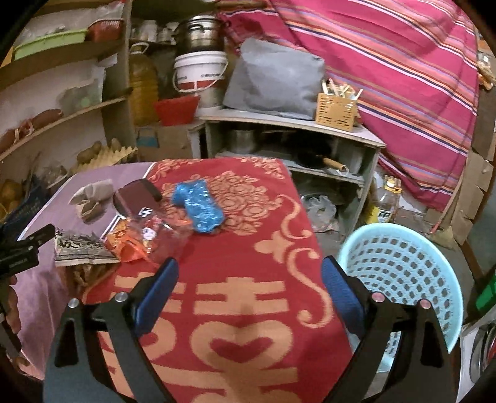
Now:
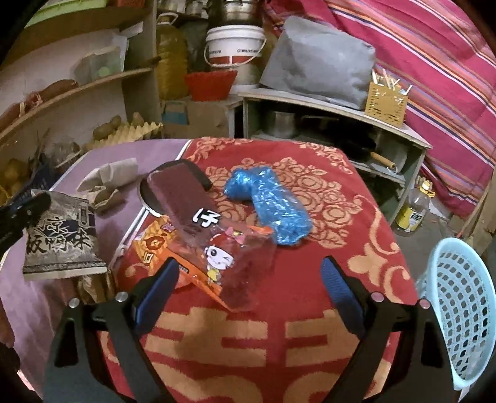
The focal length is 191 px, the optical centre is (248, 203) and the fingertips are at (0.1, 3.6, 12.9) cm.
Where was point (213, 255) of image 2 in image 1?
[146, 232]
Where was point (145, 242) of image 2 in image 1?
[115, 234]
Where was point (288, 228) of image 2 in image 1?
[204, 220]
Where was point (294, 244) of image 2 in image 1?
[210, 231]
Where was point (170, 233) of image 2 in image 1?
[130, 228]
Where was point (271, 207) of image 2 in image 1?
[195, 207]
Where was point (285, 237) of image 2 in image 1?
[203, 226]
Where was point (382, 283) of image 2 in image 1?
[285, 261]
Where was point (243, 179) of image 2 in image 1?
[180, 189]
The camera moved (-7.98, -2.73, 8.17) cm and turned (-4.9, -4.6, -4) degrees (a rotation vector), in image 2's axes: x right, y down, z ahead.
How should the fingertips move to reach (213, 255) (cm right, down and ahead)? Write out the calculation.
Same point in image 1: (146, 232)
Lens distortion: too large to triangulate
Depth by eye ≈ 12.6 cm
Right of the camera ≈ -2.4 cm
Down from the camera ≈ 3.6 cm
Offset = (right, down, depth) − fingertips = (-2.4, 3.6, 12.6) − (0.1, 3.6, 12.9) = (-2.5, 0.0, -0.3) cm
Is that point where the fingertips would close? maybe
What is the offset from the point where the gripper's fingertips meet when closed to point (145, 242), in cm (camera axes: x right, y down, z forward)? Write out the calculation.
Same point in image 1: (115, 234)
Lens distortion: noticeable, but triangulation still works here
With the camera's turn undone = (115, 234) rotated by (4.9, 4.6, 4) degrees = (136, 208)
Disparity in y = 208 − 242 = -34 px
Pixels from centre = 208 − 203 = 5 px
Depth = (focal length × move down − pixels from centre × move ahead) / disparity = (191 × (-2.73) − 5 × 8.17) / (-34) = (-521.43 − 40.85) / (-34) = -562.28 / (-34) = 16.5 cm
Right of the camera ≈ -10.1 cm
Down from the camera ≈ 3.8 cm
Offset = (right, down, depth) − fingertips = (-10.1, 3.8, 16.5) − (0.1, 3.6, 12.9) = (-10.2, 0.2, 3.6) cm
Is that point where the fingertips would close? no
